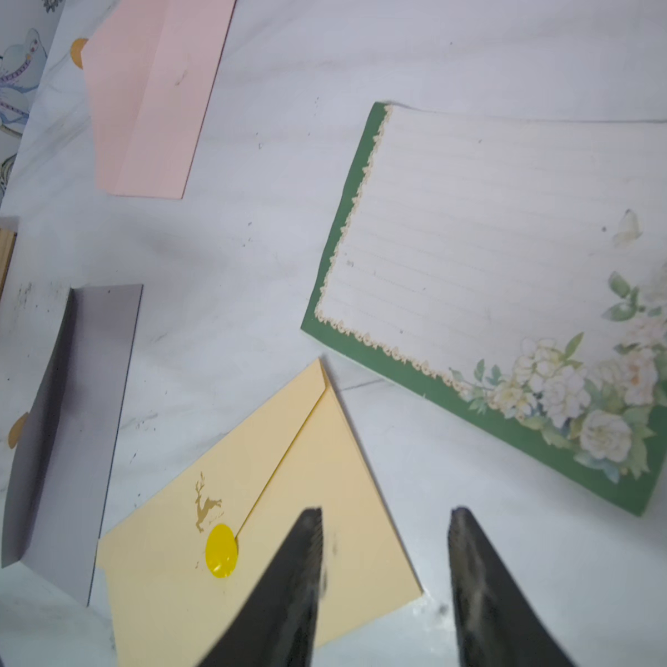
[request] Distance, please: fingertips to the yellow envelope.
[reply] 0.120 metres
